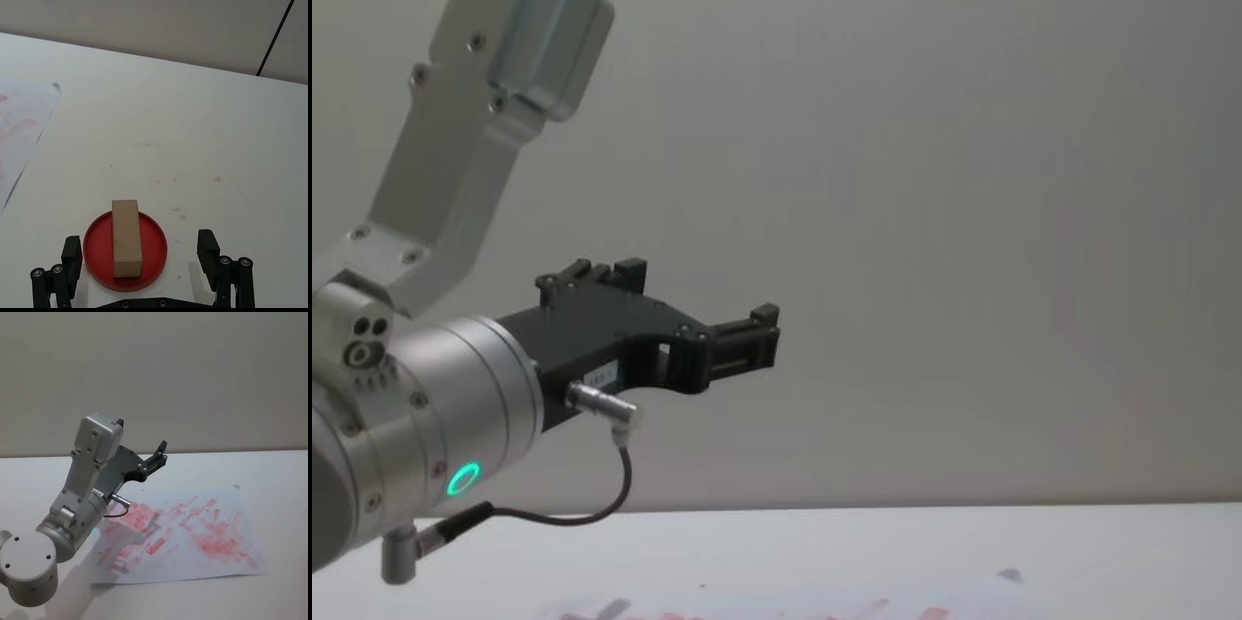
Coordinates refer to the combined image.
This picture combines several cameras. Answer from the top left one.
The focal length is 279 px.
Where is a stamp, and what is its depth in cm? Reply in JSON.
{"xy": [125, 236], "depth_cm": 18.4}
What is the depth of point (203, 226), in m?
0.234
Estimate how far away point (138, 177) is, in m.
0.263
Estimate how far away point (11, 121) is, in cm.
29.7
